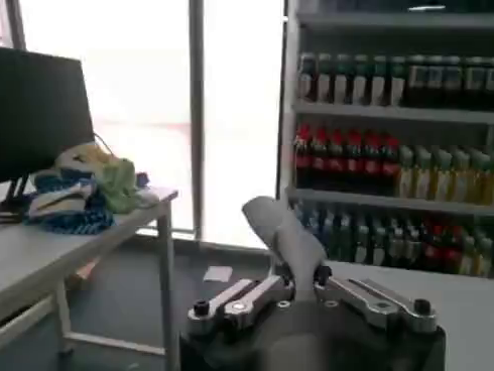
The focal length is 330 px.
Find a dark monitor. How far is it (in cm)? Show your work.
Location: (23, 111)
Opposite edges: (25, 51), (25, 175)
Size in pixels = 175 - 51 = 124 px
Real size ≈ 33.3 cm
Depth = focal length × real size / size in pixels = 330 × 33.3 / 124 = 88.6 cm
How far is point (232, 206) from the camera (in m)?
2.21
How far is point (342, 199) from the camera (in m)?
1.39
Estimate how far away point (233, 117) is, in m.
2.06
